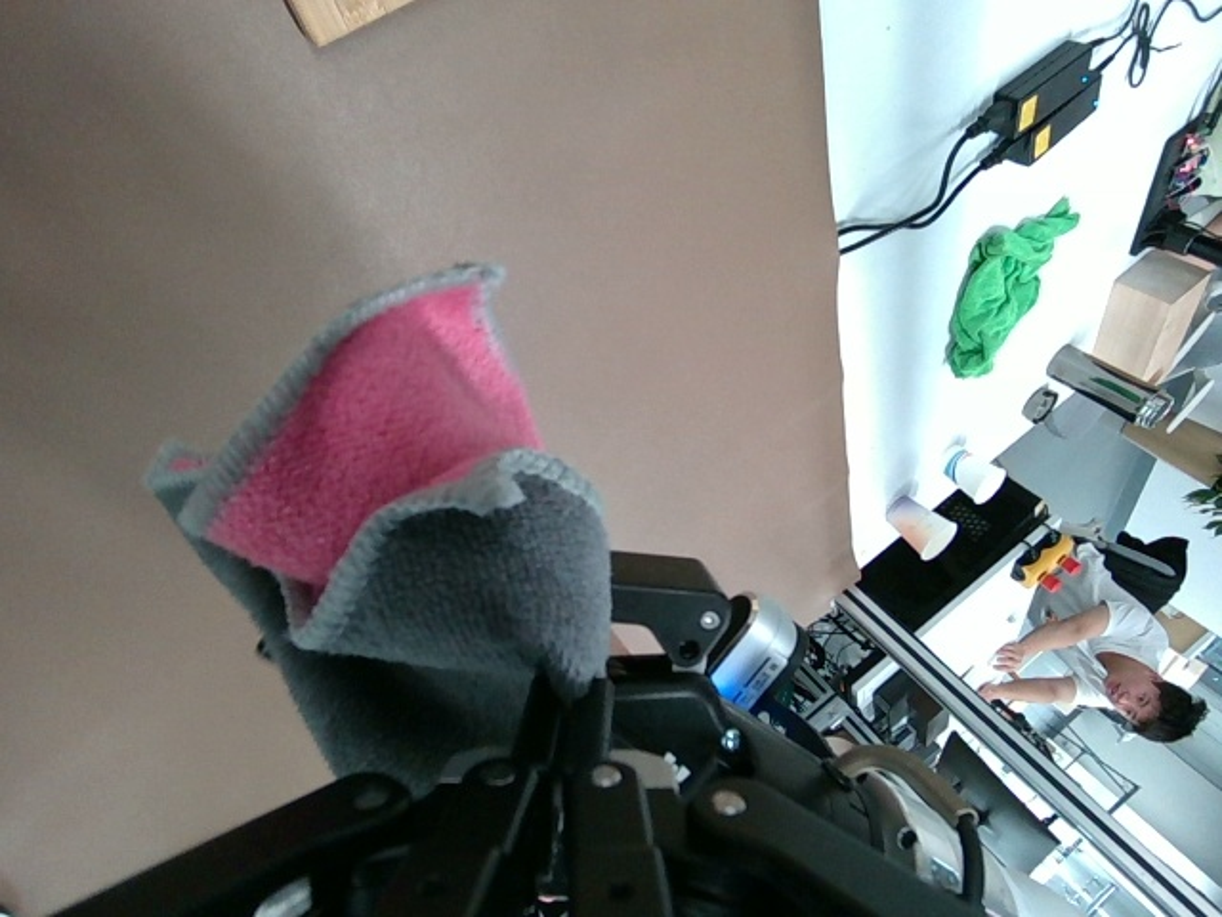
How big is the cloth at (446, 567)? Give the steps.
True size ≈ 8.1 cm
Opposite edges: (306, 350), (524, 689)
Size in pixels = √((524 - 306)² + (689 - 350)²) = 403 px
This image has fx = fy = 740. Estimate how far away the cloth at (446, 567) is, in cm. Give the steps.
Distance from the camera = focal length × true size / size in pixels = 740 × 8.1 / 403 = 14.9 cm
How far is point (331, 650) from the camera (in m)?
0.143
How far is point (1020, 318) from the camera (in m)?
0.952
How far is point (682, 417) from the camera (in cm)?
73.5
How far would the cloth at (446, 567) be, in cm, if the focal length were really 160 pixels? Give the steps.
Distance from the camera = focal length × true size / size in pixels = 160 × 8.1 / 403 = 3.2 cm
